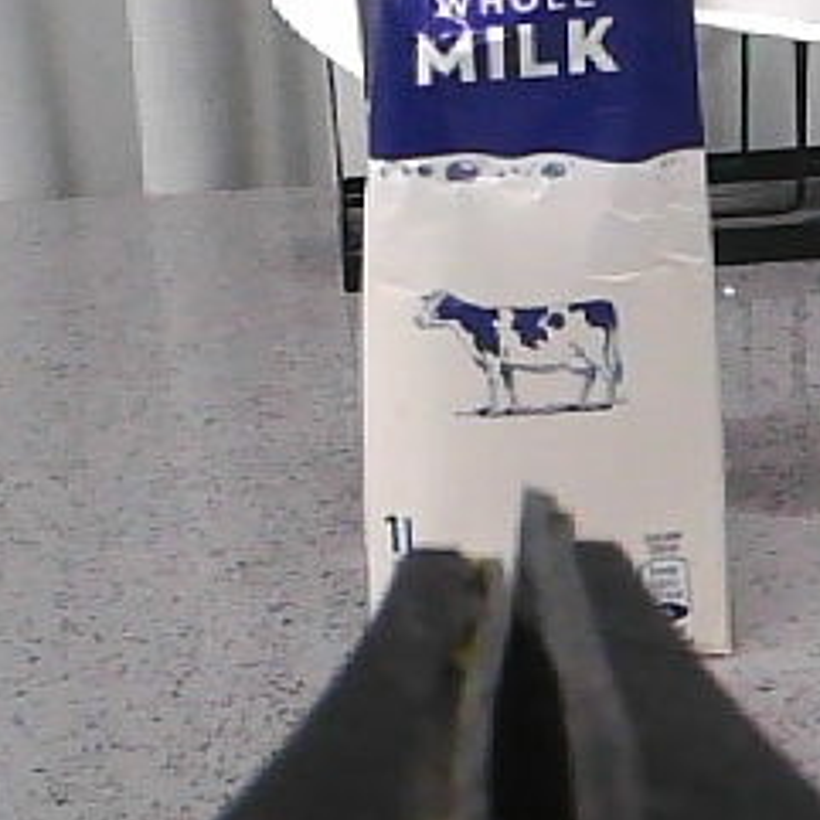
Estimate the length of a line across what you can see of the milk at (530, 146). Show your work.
Physical span ≈ 6.2 cm
Endpoints: (367, 151), (700, 141)
Apparent span = sqrt((700 - 367)^2 + (151 - 141)^2) = 333 px
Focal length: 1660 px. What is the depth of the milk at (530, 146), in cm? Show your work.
Distance = focal length * physical span / apparent span = 1660 * 6.2 / 333 = 30.9 cm
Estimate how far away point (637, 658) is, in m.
0.094
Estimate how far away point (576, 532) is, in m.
0.330
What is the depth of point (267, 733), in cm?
32.8
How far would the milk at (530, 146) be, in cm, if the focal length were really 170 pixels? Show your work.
Distance = focal length * physical span / apparent span = 170 * 6.2 / 333 = 3.2 cm
